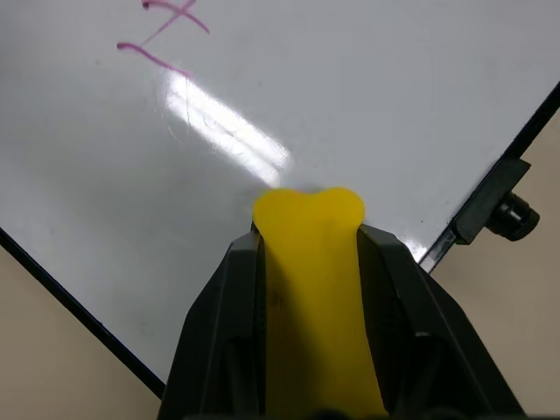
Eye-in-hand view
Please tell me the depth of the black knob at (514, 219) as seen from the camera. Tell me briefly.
In this image, the depth of the black knob at (514, 219) is roughly 10.3 cm.
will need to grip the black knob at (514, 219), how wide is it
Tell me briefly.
The real-world width of the black knob at (514, 219) is close to 1.2 cm.
